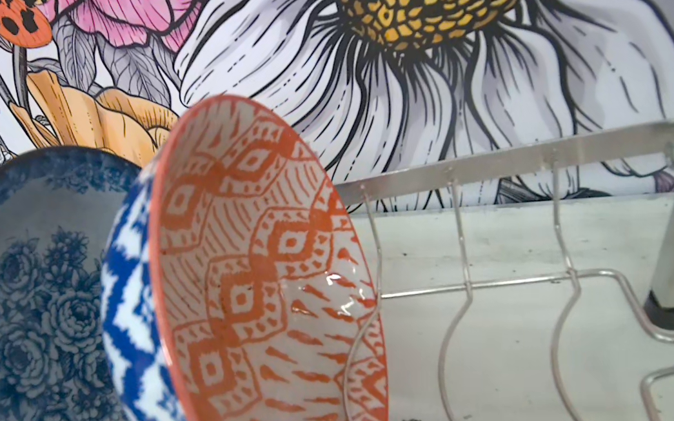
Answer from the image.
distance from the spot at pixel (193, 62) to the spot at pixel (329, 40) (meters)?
~0.088 m

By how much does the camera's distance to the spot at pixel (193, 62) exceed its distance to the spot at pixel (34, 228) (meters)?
~0.126 m

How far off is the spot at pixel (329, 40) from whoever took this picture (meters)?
~0.247 m

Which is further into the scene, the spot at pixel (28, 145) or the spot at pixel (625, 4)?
the spot at pixel (28, 145)

